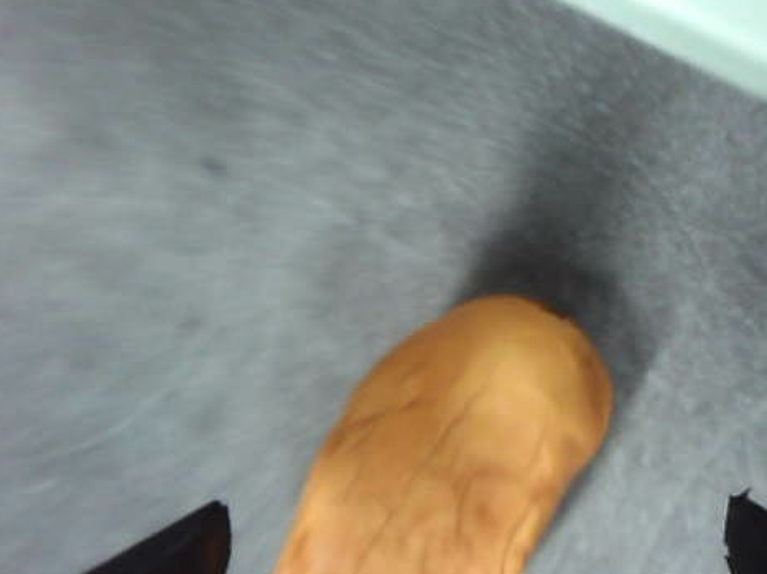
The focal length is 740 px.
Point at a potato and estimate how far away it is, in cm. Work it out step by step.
Position in the image: (451, 456)
Edges: (328, 438), (529, 551)
Apparent span = √((529 - 328)² + (551 - 438)²) = 231 px
Real span ≈ 4.6 cm
Distance from the camera = focal length · real span / apparent span = 740 · 4.6 / 231 = 14.7 cm
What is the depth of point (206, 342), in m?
0.189
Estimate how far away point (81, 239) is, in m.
0.190
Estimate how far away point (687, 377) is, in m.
0.172
